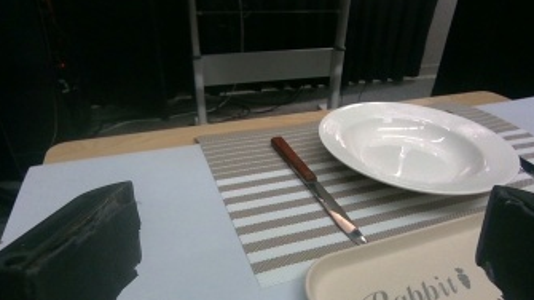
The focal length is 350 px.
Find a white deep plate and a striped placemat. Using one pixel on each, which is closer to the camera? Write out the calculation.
White deep plate: at (415, 147), depth: about 43.2 cm
Striped placemat: at (289, 232), depth: about 30.7 cm
Comparison: 30.7 < 43.2
Answer: striped placemat
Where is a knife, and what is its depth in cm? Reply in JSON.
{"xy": [306, 176], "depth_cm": 36.7}
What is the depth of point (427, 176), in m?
0.378
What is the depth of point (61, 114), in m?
1.285
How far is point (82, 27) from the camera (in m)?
1.572
